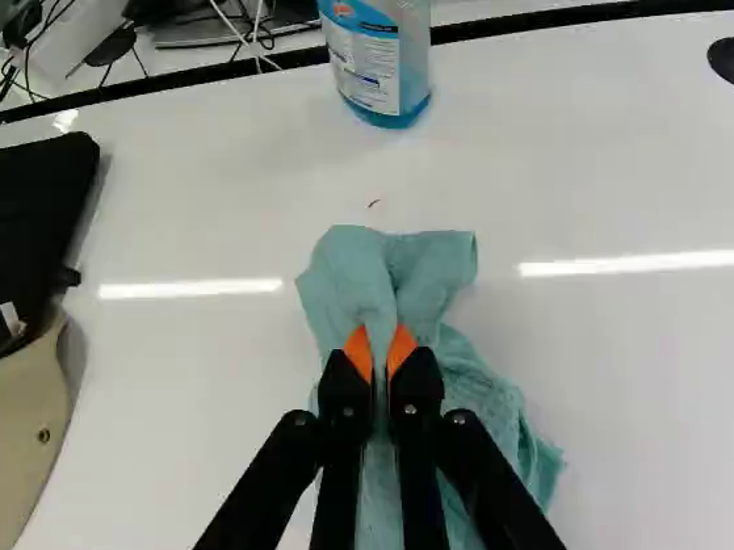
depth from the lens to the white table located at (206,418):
259 millimetres
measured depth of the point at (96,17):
487 millimetres
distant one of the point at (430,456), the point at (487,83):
the point at (487,83)
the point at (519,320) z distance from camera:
250 millimetres
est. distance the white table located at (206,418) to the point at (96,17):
632 millimetres
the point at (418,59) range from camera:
290 millimetres
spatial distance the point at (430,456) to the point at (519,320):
179 millimetres
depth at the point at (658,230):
260 millimetres
